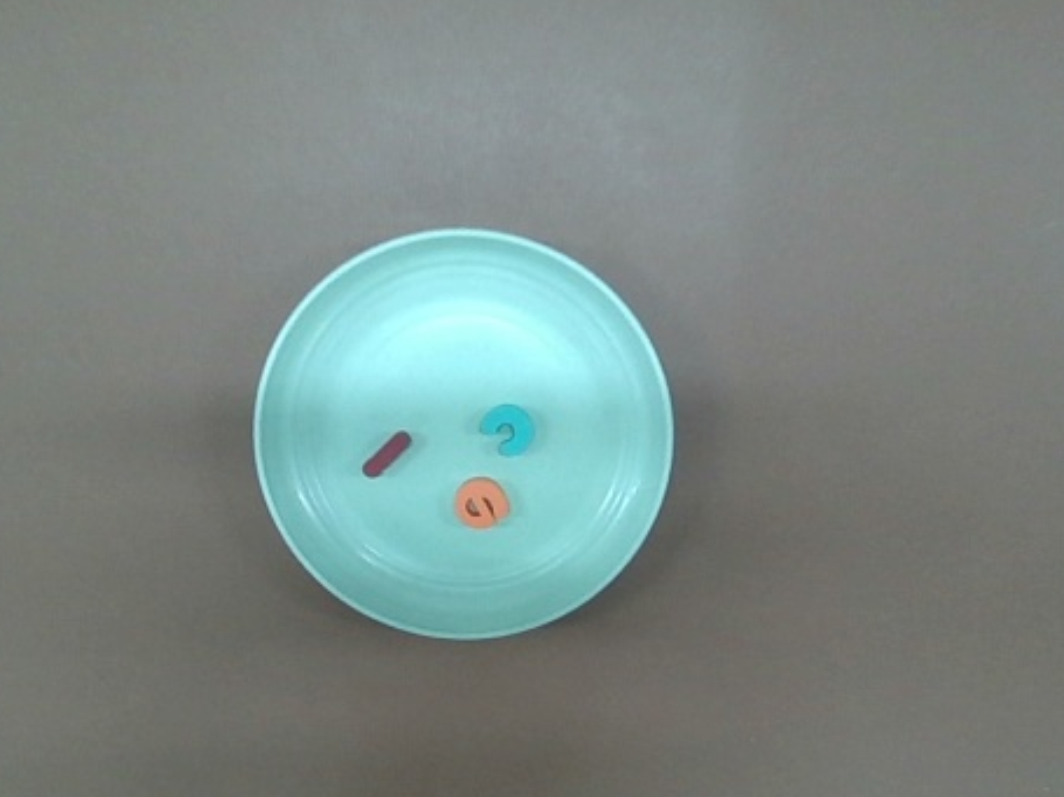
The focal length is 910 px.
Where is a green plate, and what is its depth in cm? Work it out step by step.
Location: (440, 337)
Edge pixels: (256, 433), (672, 433)
Apparent span = 672 - 256 = 416 px
Physical span ≈ 19.7 cm
Distance = focal length · physical span / apparent span = 910 · 19.7 / 416 = 43.1 cm
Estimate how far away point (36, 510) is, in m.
0.461
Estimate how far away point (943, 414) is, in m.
0.455
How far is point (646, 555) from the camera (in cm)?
47.1
